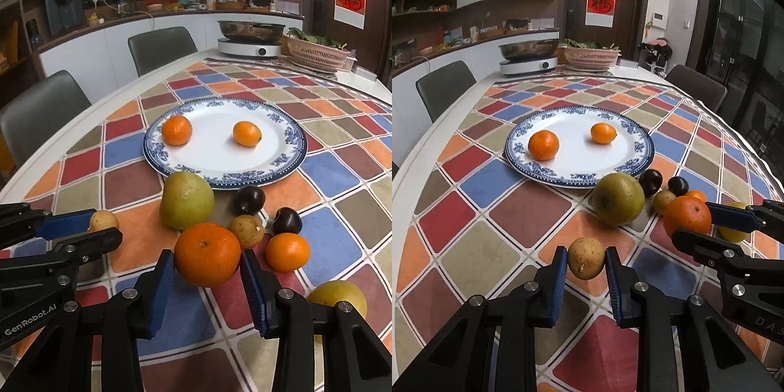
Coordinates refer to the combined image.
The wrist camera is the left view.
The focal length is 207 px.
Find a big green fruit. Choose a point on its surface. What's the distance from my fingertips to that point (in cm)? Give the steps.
Where the fingertips would meet: pixel (209, 256), depth ≈ 12.9 cm
Big green fruit: pixel (186, 200), depth ≈ 15.7 cm
Forward = object depth − fingertip depth = 15.7 − 12.9 = 2.8 cm
Right of the fingertips ≈ -1.7 cm
Down from the fingertips ≈ -3.6 cm
Distance = √(forward² + right² + down²) = √(2.8² + (-1.7)² + (-3.6)²) = 4.9 cm
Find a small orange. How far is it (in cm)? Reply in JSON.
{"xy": [288, 252], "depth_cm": 14.0}
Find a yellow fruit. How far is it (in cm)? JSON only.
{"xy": [338, 297], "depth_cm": 9.6}
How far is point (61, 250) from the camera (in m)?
0.094
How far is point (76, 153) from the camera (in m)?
0.286
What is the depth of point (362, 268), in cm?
14.4
